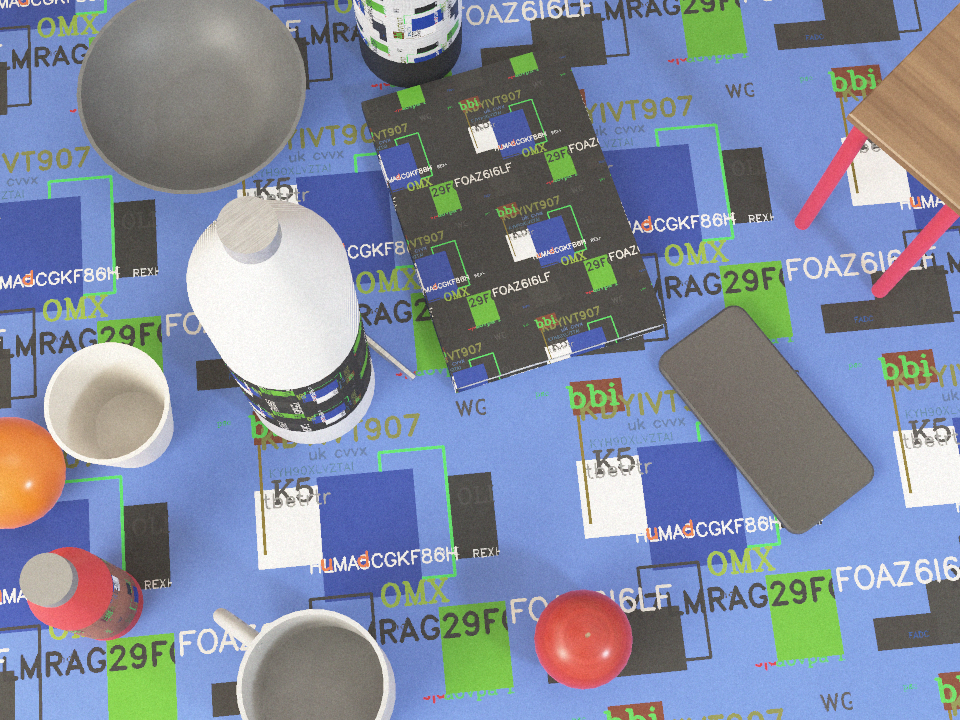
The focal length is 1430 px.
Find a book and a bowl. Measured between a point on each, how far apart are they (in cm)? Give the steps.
Book: at (511, 217), depth ≈ 101.8 cm
Bowl: at (191, 92), depth ≈ 105.1 cm
Gap in the image plane ≈ 25.2 cm
Depth gap = 105.1 - 101.8 = 3.3 cm
Distance = √(gap in the image plane² + depth gap²) = √(25.2² + 3.3²) = 25.4 cm
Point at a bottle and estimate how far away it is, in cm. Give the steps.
Position in the image: (284, 317)
Edge pixels: (222, 357), (351, 278)
Apparent span = √((351 - 222)² + (357 - 278)²) = 151 px
Physical span ≈ 8.5 cm
Distance from the camera = focal length × physical span / apparent span = 1430 × 8.5 / 151 = 80.5 cm
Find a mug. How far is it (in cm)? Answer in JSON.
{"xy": [311, 669], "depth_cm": 94.3}
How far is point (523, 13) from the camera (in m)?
1.075
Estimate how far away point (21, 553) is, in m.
0.965
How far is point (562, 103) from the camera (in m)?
1.041
